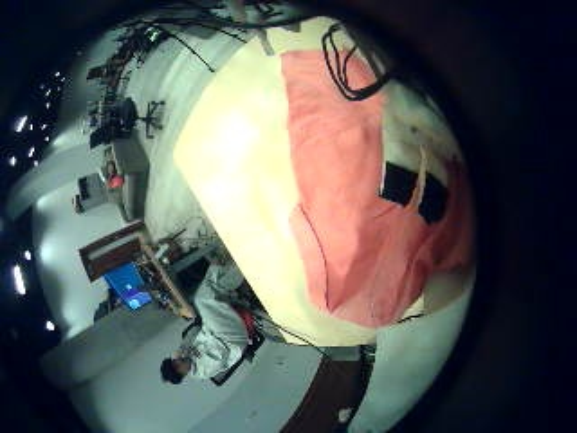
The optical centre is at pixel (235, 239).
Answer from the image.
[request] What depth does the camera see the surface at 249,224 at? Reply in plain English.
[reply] Roughly 0.302 m.
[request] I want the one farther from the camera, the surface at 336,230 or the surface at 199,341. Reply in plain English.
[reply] It would be the surface at 199,341.
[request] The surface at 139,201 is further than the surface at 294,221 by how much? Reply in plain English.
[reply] That's about 2.611 m.
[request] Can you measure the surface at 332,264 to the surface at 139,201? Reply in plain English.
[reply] That's roughly 3.782 m.
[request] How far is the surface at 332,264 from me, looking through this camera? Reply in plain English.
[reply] Depth: 0.175 m.
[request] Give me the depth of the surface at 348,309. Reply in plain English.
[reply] 0.176 m or so.
